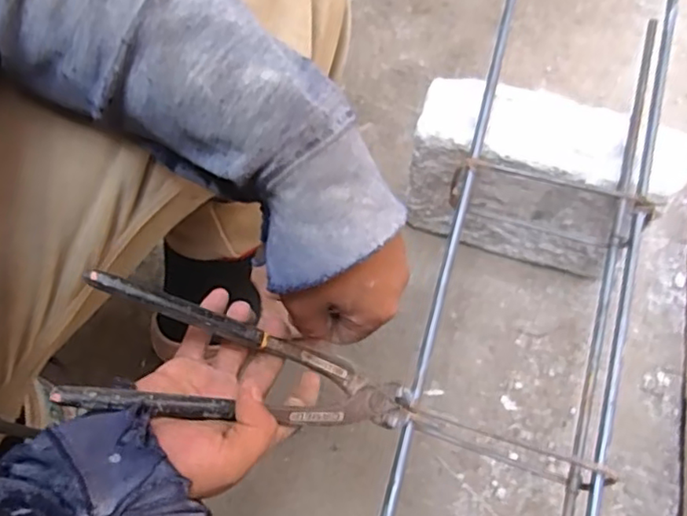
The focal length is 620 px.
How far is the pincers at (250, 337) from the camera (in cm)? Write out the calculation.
Opposite edges: (49, 395), (406, 405)
True size ≈ 21.5 cm
Apparent size = √((406 − 49)² + (405 − 395)²) = 357 px
Depth = focal length × true size ÷ apparent size = 620 × 21.5 ÷ 357 = 37.3 cm
